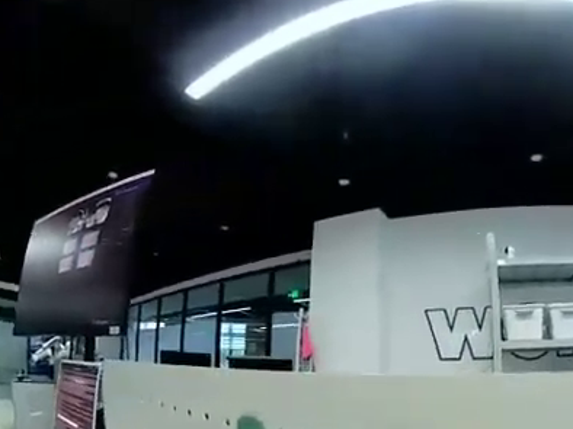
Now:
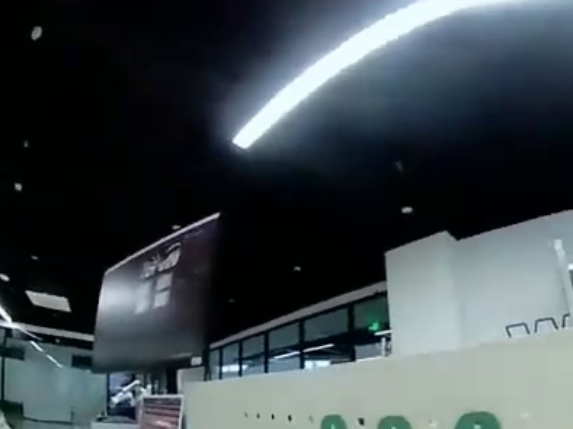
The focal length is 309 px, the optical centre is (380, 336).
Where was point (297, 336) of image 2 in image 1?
[216, 297]
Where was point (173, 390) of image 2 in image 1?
[91, 357]
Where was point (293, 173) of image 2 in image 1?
[237, 130]
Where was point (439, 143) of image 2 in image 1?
[392, 121]
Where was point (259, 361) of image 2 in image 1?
[177, 320]
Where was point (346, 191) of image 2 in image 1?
[288, 155]
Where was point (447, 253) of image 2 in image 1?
[377, 231]
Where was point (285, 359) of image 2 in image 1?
[202, 320]
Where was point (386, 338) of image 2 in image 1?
[304, 307]
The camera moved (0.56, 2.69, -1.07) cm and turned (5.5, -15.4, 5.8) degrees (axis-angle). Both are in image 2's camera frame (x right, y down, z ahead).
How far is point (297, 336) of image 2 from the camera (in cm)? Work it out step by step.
Same point in image 1: (216, 297)
Lens distortion: too large to triangulate
Depth ≈ 474.6 cm
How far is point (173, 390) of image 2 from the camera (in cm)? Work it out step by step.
Same point in image 1: (91, 357)
Lens distortion: too large to triangulate
Depth ≈ 72.5 cm
